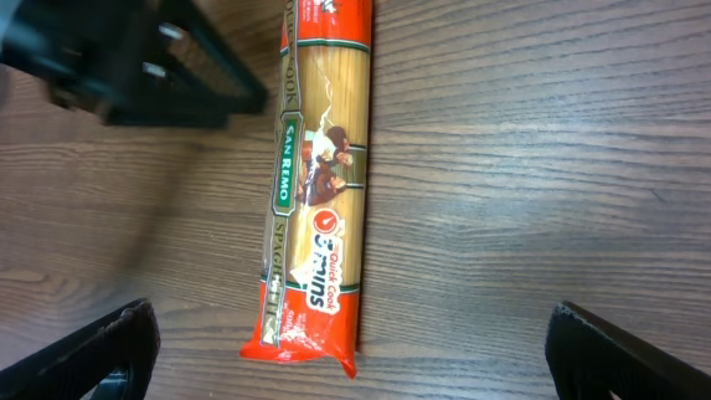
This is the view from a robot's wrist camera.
- gripper advance to level with the spaghetti pack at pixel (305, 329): 14.9 cm
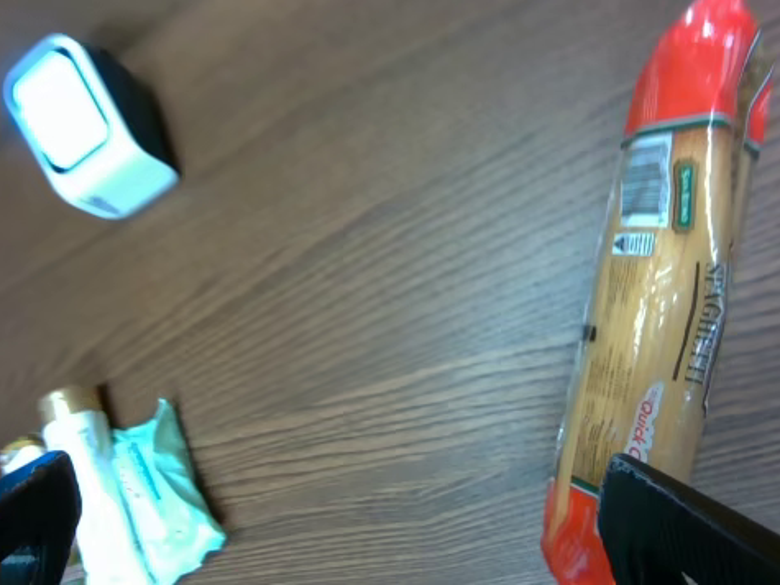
- gripper advance to level with the barcode label at pixel (647, 168): 18.9 cm
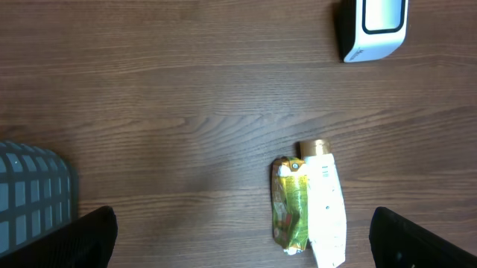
- gripper advance to level with the grey basket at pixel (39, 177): 16.0 cm
